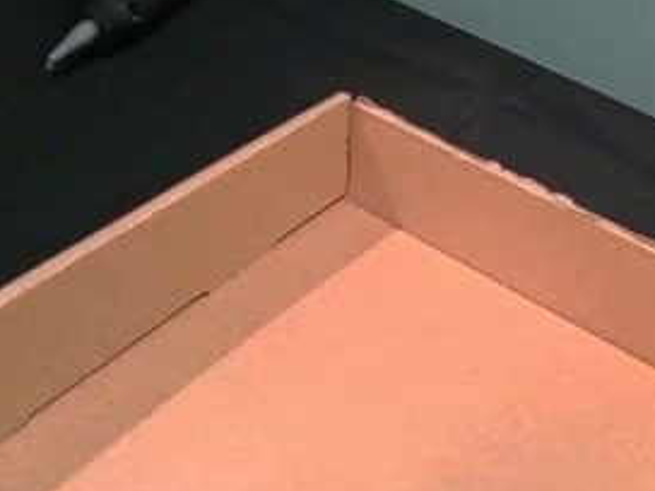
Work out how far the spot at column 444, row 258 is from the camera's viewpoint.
30.6 centimetres
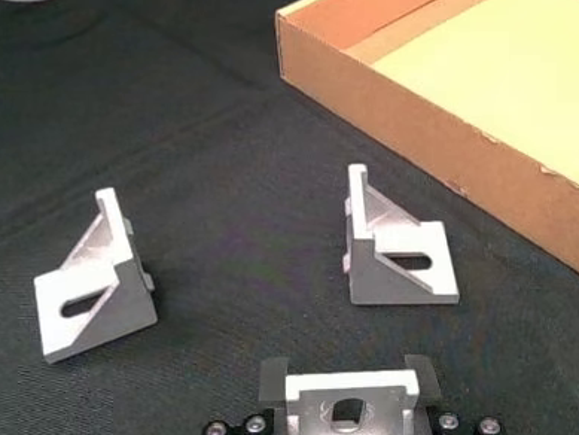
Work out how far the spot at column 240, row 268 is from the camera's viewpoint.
23.5 centimetres
